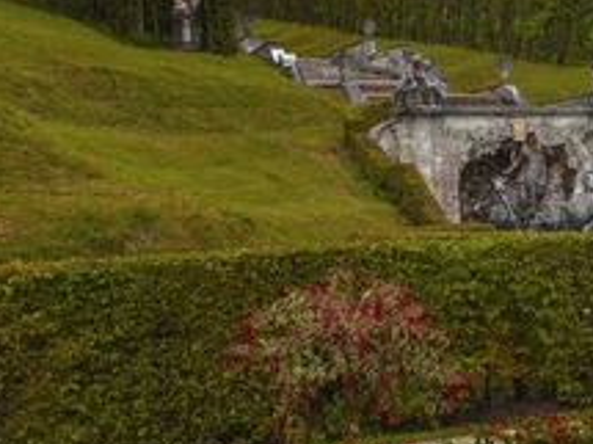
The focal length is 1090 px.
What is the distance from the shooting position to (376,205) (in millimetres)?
21835

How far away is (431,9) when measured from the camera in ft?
176

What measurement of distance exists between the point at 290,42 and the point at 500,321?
49.0 m

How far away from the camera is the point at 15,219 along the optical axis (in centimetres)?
1483

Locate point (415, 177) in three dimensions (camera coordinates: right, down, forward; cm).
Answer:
(250, -93, 2274)

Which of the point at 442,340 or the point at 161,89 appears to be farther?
the point at 161,89

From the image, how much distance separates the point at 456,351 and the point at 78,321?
4.00 m

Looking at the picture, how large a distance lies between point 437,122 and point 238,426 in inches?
668

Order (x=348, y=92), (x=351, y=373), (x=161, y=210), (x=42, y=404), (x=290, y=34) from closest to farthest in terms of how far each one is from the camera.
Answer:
(x=351, y=373) < (x=42, y=404) < (x=161, y=210) < (x=348, y=92) < (x=290, y=34)

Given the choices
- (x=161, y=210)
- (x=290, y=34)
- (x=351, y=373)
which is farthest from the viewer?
(x=290, y=34)

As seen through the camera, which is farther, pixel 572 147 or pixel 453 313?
pixel 572 147

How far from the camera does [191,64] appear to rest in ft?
105

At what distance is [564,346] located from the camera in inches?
478

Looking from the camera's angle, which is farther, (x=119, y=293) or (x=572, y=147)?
(x=572, y=147)

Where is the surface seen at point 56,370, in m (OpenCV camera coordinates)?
(-2.18, 1.36, 10.41)

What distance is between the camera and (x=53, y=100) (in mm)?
25082

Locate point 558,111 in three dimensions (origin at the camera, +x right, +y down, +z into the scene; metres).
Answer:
(6.79, -2.86, 27.66)

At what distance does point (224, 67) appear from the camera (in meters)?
32.9

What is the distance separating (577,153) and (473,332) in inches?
669

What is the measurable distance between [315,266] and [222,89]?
58.4ft

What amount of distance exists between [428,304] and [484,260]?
2.61 ft

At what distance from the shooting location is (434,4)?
175ft

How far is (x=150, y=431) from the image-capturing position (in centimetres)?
1072
